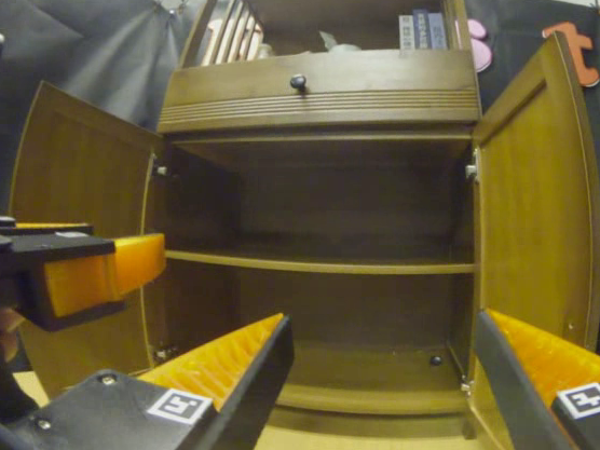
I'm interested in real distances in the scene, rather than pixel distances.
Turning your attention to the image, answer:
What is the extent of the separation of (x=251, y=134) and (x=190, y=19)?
954 mm

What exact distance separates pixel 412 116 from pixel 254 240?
58.3cm

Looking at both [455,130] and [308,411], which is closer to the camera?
[455,130]

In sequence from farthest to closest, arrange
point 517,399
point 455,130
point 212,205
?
point 212,205
point 455,130
point 517,399

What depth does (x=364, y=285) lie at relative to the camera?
897mm

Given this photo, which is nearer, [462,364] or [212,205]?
[462,364]

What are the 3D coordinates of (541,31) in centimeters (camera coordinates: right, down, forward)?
(77.7, -72.0, 76.7)

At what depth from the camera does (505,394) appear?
0.097 meters

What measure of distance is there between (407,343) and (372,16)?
1095 mm

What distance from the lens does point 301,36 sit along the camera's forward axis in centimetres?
96.7

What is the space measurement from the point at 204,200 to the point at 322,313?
1.494ft

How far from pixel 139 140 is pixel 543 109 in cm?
59.2

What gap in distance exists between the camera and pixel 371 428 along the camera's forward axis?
1.873ft

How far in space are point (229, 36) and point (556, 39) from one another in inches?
33.94

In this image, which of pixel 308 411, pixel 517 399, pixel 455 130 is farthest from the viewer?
pixel 308 411

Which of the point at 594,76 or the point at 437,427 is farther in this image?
the point at 594,76

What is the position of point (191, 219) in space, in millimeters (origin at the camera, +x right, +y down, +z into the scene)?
(-238, -7, 731)

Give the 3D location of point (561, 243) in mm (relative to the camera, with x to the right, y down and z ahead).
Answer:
(199, 25, 213)

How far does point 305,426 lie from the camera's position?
0.594 meters

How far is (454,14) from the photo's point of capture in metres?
0.524

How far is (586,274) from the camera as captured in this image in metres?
0.173

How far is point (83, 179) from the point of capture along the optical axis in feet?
1.465

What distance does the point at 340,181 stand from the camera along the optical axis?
0.874 metres
